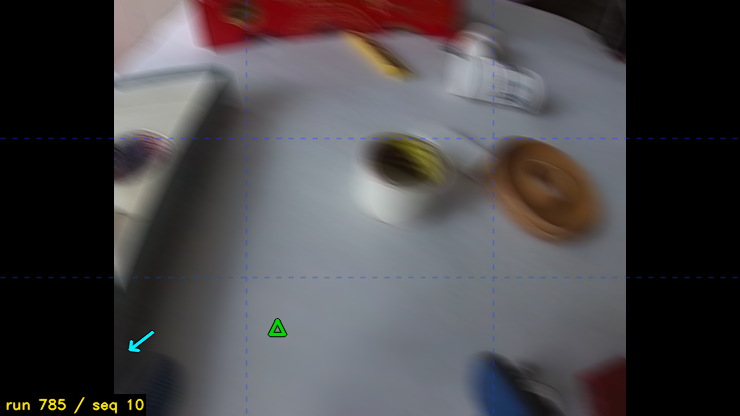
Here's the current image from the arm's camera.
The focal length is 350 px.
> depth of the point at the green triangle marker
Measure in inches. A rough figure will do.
About 6 inches.
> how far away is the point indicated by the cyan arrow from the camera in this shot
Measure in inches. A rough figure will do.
About 5 inches.
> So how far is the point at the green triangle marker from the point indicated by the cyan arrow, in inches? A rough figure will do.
About 3 inches.
